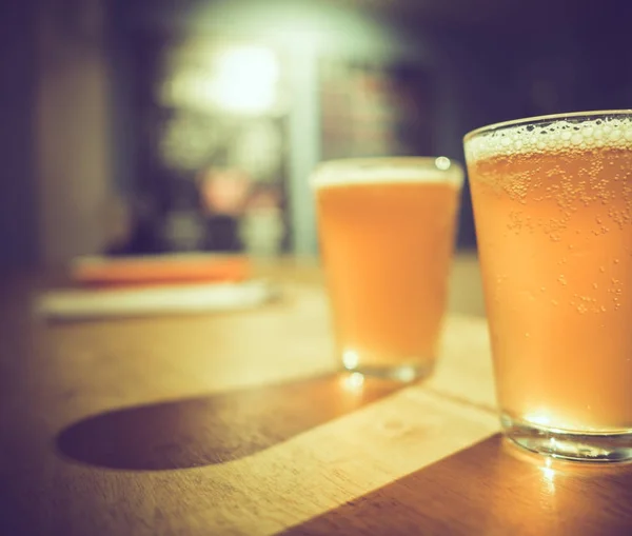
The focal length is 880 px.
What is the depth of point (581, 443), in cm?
35.4
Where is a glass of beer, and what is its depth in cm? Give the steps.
Position in the image: (388, 258)
Edge pixels: (388, 159), (390, 378)
Apparent size = sqrt((390 - 388)**2 + (378 - 159)**2) = 219 px
Real size ~ 12.3 cm
Depth = focal length * real size / apparent size = 880 * 12.3 / 219 = 49.4 cm
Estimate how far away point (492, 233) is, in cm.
38.3
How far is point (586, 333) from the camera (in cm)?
35.8
